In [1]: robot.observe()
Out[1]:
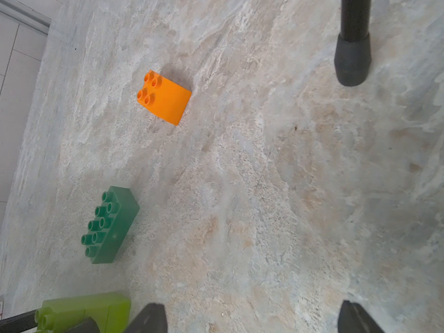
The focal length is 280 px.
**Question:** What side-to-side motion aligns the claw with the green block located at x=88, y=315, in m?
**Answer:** left 0.130

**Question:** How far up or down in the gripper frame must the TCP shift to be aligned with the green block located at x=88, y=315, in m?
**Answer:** down 0.119

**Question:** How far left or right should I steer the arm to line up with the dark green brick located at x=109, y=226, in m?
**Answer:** left 0.132

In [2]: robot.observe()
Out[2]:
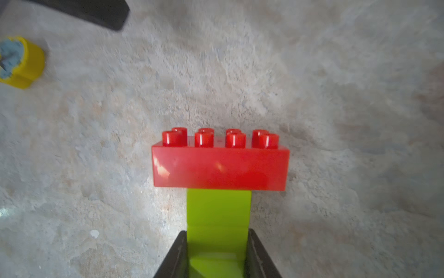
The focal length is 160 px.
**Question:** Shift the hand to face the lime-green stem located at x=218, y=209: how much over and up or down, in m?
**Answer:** right 0.001 and up 0.026

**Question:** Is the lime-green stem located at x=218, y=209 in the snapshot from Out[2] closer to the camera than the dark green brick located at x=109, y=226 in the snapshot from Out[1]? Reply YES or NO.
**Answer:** YES

